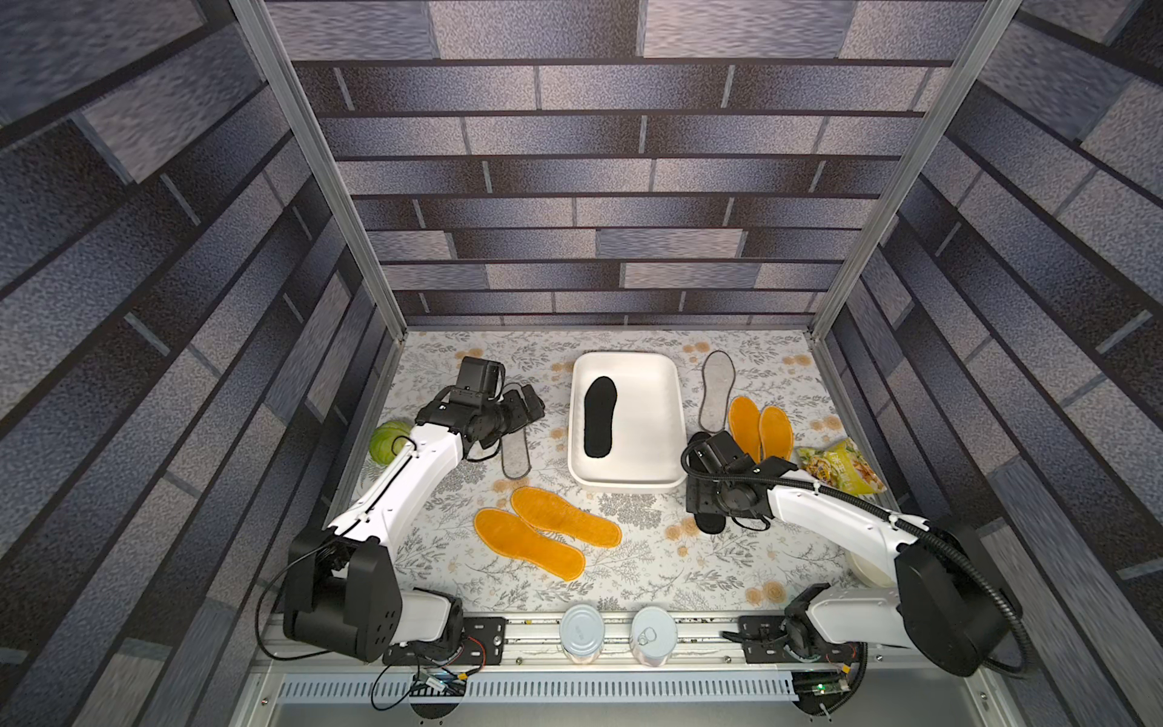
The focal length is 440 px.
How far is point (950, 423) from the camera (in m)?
0.819
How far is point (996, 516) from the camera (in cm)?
72.6
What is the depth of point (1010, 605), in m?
0.437
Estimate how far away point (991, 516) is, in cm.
73.6
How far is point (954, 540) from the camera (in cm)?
44.3
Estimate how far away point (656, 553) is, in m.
0.853
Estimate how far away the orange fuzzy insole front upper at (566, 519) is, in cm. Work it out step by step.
Real size ≈ 23.8 cm
Opposite edges: (511, 498), (620, 540)
Size in pixels = √((620 - 511)² + (540 - 498)²) = 117 px
Distance = focal length × real size / size in pixels = 440 × 23.8 / 117 = 89.5 cm
